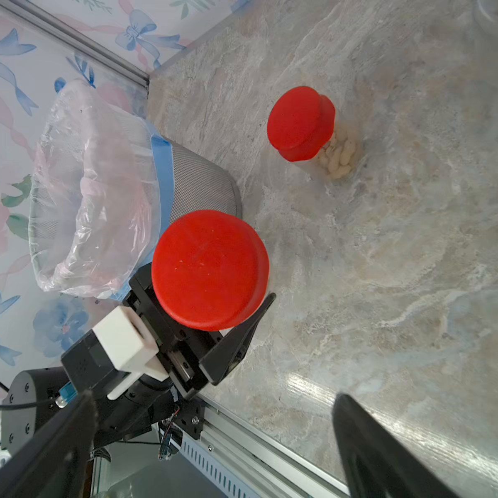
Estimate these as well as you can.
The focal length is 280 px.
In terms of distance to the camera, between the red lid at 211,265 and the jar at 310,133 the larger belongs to the jar.
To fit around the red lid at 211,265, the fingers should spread 6.6 centimeters.
